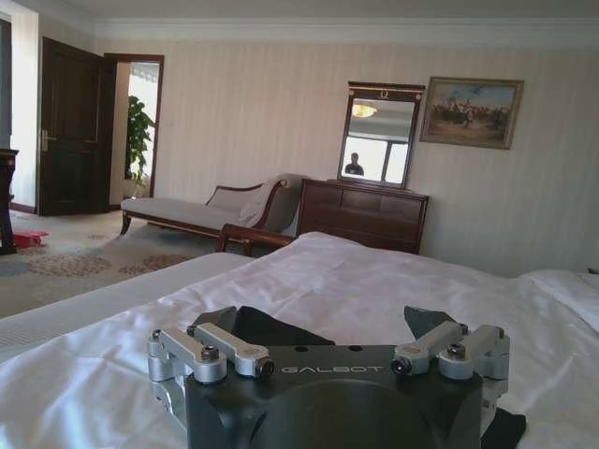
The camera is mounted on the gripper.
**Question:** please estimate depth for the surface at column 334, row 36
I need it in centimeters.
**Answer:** 361.2

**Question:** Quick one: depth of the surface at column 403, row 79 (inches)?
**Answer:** 135.9

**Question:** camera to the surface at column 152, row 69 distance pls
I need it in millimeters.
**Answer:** 4426

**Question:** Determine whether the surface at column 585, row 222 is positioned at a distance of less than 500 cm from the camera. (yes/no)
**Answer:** yes

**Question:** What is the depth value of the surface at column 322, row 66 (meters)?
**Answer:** 3.681

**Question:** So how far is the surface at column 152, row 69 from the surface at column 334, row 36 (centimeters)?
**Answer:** 227.9

